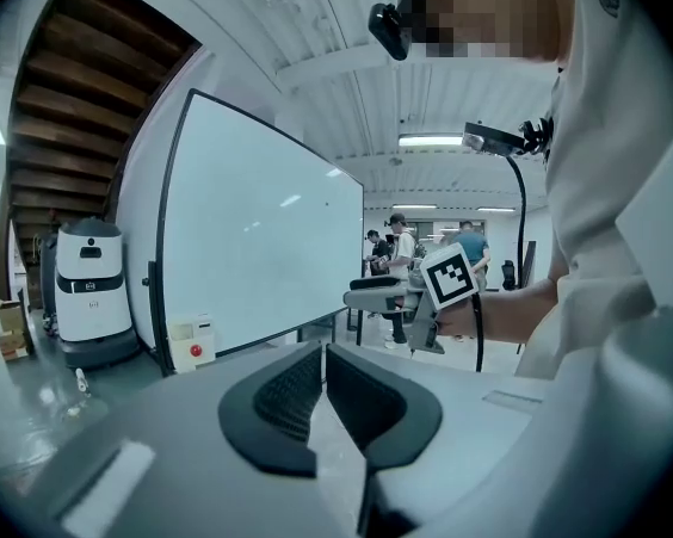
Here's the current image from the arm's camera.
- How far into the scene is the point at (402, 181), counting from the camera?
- 368.3 cm.
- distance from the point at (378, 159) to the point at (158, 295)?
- 330.4 cm.
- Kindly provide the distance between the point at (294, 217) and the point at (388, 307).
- 63.2 cm.
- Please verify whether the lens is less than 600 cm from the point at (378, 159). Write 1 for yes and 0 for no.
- 1
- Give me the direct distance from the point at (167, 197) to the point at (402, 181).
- 424.5 cm.
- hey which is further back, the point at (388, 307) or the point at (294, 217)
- The point at (294, 217).
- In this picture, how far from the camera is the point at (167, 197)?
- 35.2 cm.
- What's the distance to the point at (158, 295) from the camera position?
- 35.7 cm.
